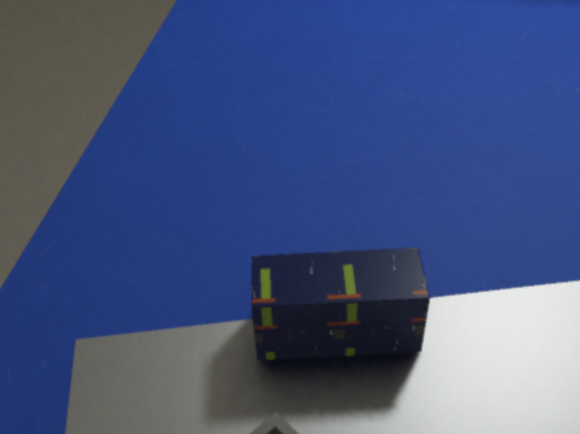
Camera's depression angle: 44°
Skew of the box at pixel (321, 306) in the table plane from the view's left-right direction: 2°
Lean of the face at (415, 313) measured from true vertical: 0°
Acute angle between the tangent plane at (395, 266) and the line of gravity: 90°
